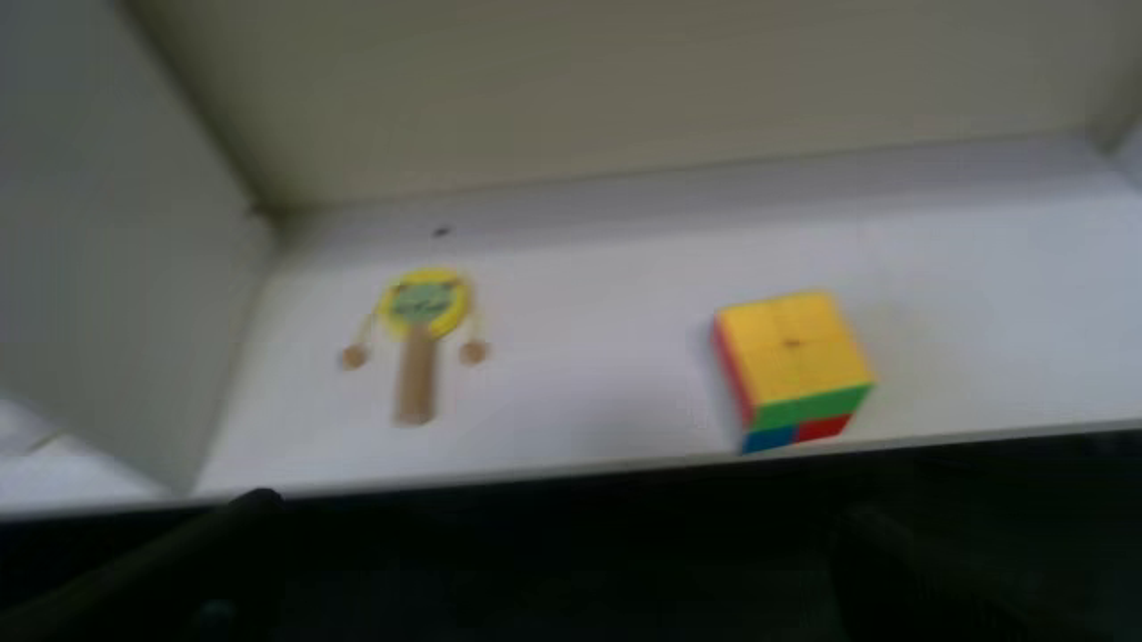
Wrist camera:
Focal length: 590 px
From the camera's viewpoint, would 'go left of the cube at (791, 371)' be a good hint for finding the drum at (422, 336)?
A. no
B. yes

B

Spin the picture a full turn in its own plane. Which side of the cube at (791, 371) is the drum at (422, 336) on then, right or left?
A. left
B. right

A

